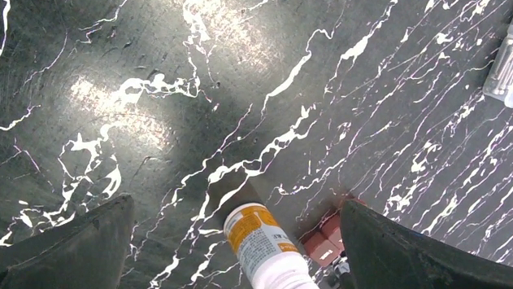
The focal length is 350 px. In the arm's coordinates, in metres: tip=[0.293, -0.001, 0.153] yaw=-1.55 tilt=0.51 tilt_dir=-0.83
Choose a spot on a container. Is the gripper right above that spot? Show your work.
Container: pixel (269, 257)
Where the gripper would land: (164, 95)
Error right in the picture ≈ 0.056 m
Error up in the picture ≈ -0.121 m
Picture right, in the arm's axes = (cos(yaw), sin(yaw)) = (cos(-1.55), sin(-1.55)) = (0.021, -1.000)
Picture up, in the arm's axes = (-sin(yaw), cos(yaw)) = (1.000, 0.021)
Move = error right * picture right + error up * picture up = 0.056 * (0.021, -1.000) + (-0.121) * (1.000, 0.021) = (-0.120, -0.059) m
Target = tip + move = (0.293, -0.001) + (-0.120, -0.059) = (0.173, -0.060) m
Length of the move = sqrt((-0.120)^2 + (-0.059)^2) = 0.134 m
Lined up (within 0.02 m)? 0.134 >= 0.02, so no
